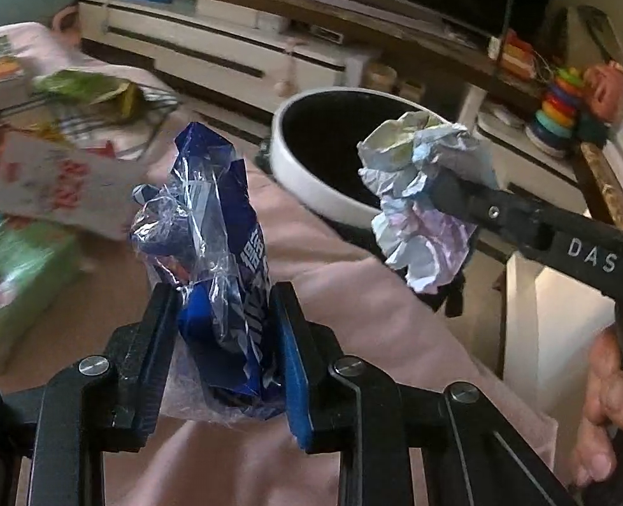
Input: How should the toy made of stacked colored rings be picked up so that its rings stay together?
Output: Grip it low and keep it upright.
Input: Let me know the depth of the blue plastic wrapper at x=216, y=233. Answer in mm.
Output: approximately 112 millimetres
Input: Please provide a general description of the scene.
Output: Two black grippers are at work in a cluttered indoor room, one at a blue and clear plastic wrapper and the other holding a crumpled piece of paper near a round bin with a white rim. Pink fabric covers the surface below, with several packages lying on the left. Light-colored drawers and a stack of colorful rings are visible in the background.
